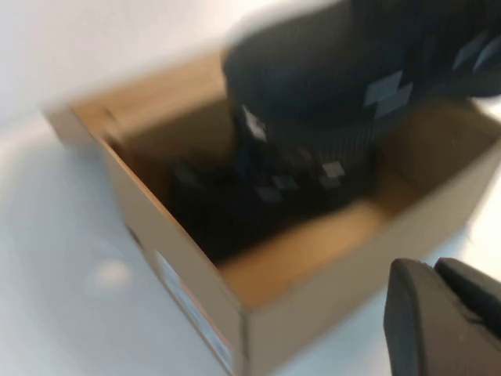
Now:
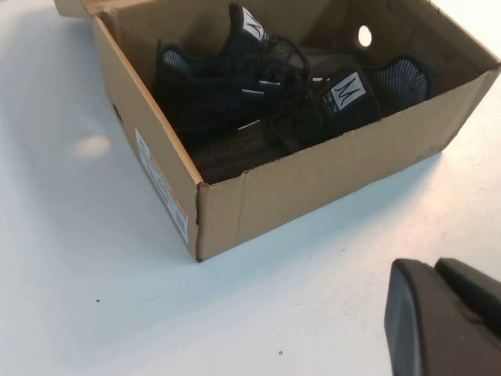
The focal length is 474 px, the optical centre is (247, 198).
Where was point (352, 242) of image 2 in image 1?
hidden
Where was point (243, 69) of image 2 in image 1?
[256, 174]
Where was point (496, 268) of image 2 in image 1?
out of view
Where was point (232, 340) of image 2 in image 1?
out of view
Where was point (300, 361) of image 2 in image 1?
out of view
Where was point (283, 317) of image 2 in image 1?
out of view
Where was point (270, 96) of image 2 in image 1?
[287, 198]
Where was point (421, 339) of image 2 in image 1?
on the gripper
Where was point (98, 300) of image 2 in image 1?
out of view
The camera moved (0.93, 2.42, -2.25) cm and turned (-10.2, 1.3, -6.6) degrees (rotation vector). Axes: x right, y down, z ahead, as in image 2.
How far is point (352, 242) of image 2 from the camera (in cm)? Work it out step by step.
In image 1: hidden, so can't triangulate
Depth ~ 46.2 cm
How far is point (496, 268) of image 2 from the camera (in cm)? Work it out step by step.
In image 1: out of view, so can't triangulate
Depth ~ 46.1 cm
